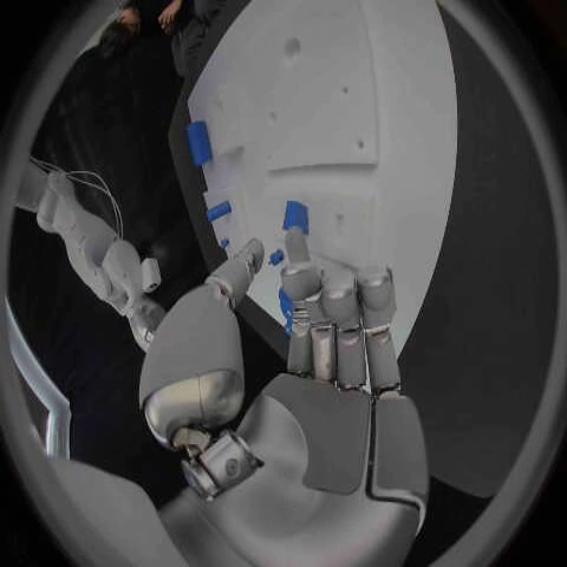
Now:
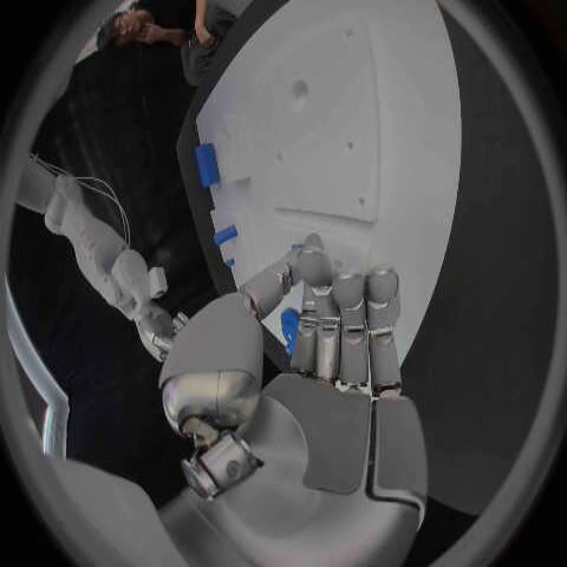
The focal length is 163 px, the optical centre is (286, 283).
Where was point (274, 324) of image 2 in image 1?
[271, 300]
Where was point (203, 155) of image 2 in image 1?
[195, 133]
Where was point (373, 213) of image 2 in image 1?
[374, 155]
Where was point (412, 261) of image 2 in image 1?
[418, 206]
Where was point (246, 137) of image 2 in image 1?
[238, 105]
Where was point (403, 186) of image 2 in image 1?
[402, 127]
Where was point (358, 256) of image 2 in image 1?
[360, 206]
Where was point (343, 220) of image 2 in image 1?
[341, 171]
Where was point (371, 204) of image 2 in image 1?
[371, 146]
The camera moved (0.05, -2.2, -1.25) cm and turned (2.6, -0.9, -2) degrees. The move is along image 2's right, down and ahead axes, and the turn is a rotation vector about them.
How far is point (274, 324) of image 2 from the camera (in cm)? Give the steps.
In image 1: (271, 300)
Lens distortion: too large to triangulate
Depth: about 32.7 cm
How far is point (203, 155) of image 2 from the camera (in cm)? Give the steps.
In image 1: (195, 133)
Lens distortion: too large to triangulate
Depth: about 21.5 cm
